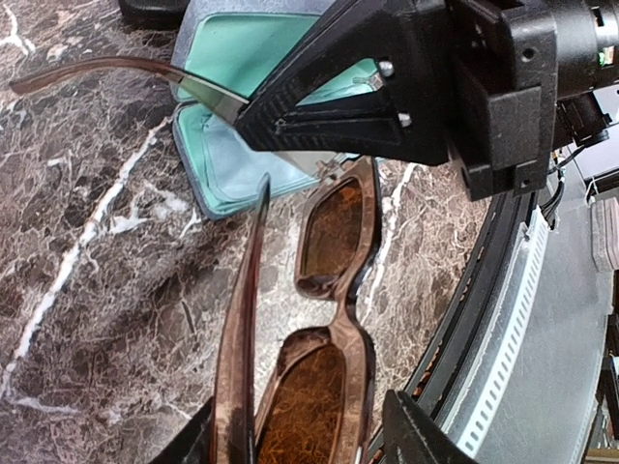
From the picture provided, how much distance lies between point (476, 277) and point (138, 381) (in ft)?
0.92

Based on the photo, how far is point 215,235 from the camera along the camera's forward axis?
17.8 cm

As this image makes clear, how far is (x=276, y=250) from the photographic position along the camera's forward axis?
19.3 cm

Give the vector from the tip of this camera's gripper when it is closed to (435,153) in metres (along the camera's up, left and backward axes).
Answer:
(0.083, -0.047, -0.020)

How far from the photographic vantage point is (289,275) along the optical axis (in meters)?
0.19

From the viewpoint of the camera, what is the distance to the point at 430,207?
0.868 feet

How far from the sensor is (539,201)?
1.273 feet

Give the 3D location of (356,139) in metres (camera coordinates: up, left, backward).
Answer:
(0.035, -0.020, -0.118)

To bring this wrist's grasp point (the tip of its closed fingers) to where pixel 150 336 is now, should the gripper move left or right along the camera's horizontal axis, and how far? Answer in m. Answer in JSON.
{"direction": "left", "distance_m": 0.078}

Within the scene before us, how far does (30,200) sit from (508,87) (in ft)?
0.67

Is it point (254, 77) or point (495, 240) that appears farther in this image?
point (495, 240)

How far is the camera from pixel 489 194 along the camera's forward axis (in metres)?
0.10

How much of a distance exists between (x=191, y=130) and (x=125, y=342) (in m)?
0.12

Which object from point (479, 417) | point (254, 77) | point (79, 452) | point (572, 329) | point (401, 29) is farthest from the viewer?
point (572, 329)

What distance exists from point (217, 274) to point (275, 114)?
3.71 inches

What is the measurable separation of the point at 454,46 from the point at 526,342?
1.131 feet

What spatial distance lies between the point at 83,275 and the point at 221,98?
10.9cm

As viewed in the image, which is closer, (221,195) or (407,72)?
(407,72)

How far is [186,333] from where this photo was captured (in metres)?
0.16

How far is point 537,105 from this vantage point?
64 millimetres

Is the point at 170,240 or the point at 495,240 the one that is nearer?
the point at 170,240

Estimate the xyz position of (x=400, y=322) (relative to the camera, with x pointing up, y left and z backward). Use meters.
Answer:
(-0.063, -0.070, -0.222)

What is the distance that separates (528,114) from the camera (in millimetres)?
66

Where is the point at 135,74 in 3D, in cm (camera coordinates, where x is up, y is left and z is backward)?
(10.0, 10.4, -17.5)

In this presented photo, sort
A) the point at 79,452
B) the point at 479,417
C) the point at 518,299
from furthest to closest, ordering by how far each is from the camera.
the point at 518,299, the point at 479,417, the point at 79,452

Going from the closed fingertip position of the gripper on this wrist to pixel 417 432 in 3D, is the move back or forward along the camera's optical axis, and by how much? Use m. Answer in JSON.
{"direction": "back", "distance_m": 0.028}

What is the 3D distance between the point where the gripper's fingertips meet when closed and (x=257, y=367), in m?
0.09
